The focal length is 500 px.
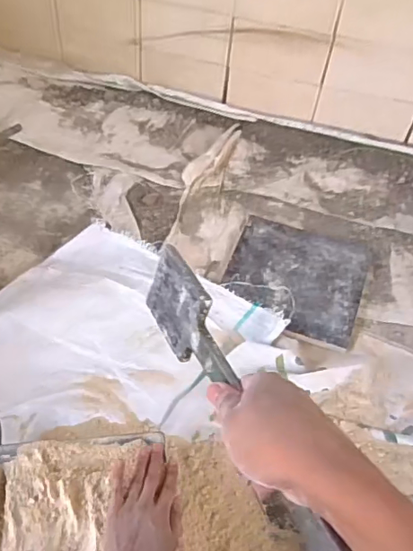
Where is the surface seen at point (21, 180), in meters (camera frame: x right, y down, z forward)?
(-0.387, -0.187, 1.087)

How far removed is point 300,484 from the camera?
0.848 ft

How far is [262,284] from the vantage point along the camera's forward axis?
94.2cm

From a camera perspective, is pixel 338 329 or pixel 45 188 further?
pixel 45 188

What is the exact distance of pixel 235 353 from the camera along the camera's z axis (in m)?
0.818

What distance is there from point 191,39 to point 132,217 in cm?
40.3

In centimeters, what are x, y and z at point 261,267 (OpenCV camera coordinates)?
(9.9, -0.5, 96.9)

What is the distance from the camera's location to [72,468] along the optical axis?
595mm

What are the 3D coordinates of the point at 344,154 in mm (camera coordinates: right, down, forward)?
(287, -238, 1196)

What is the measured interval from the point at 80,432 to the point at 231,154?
0.710 meters

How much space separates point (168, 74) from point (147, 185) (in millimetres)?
286

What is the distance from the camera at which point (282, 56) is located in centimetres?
113.8

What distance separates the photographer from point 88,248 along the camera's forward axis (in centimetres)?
94.6

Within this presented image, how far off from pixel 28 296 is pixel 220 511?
1.615ft

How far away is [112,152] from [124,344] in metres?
0.491

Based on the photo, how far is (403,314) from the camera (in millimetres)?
935

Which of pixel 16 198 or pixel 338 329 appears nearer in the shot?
pixel 338 329

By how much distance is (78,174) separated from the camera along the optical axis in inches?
43.39

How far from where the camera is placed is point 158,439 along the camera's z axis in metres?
0.628

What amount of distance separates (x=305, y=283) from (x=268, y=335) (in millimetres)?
148

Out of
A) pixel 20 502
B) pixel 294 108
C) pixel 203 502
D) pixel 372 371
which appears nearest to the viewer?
pixel 20 502

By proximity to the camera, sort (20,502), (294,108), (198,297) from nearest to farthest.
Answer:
(198,297) < (20,502) < (294,108)

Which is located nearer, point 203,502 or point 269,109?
point 203,502
